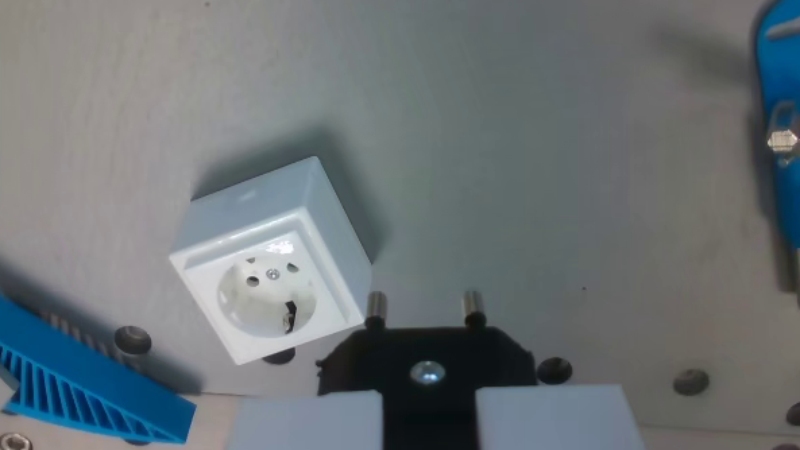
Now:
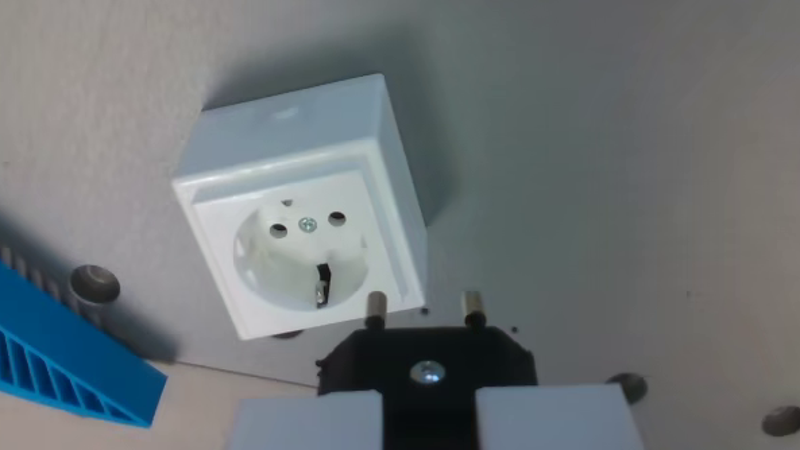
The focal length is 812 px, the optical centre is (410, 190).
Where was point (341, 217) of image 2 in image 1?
[294, 266]
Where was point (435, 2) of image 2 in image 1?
[342, 101]
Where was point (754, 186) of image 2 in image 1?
[612, 199]
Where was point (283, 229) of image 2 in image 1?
[256, 280]
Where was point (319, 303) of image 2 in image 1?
[286, 330]
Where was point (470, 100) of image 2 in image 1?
[383, 165]
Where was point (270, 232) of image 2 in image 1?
[247, 283]
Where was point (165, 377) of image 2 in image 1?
[194, 406]
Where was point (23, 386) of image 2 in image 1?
[87, 421]
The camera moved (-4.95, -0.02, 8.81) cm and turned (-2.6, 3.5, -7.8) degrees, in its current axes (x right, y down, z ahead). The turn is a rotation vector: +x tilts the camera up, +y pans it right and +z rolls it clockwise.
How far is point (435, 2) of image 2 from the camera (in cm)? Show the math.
Same point in image 1: (342, 101)
Lens distortion: small
Without the rotation = (342, 101) rotated by (2.6, -3.5, 7.8) degrees = (307, 51)
Parallax in x = 307 − 435 = -128 px
Pixels from centre = 307 − 410 = -103 px
Depth = (focal length × move right − pixels from centre × move ahead) / parallax = (812 × (-4.95) − (-103) × 8.81) / (-128) = (-4019.4 − (-907.43)) / (-128) = -3111.97 / (-128) = 24.3 cm
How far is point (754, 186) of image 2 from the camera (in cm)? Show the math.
Same point in image 1: (612, 199)
Lens distortion: small
Without the rotation = (612, 199) rotated by (2.6, -3.5, 7.8) degrees = (560, 186)
Parallax in x = 560 − 754 = -194 px
Pixels from centre = 560 − 410 = 150 px
Depth = (focal length × move right − pixels from centre × move ahead) / parallax = (812 × (-4.95) − 150 × 8.81) / (-194) = (-4019.4 − 1321.5) / (-194) = -5340.9 / (-194) = 27.5 cm
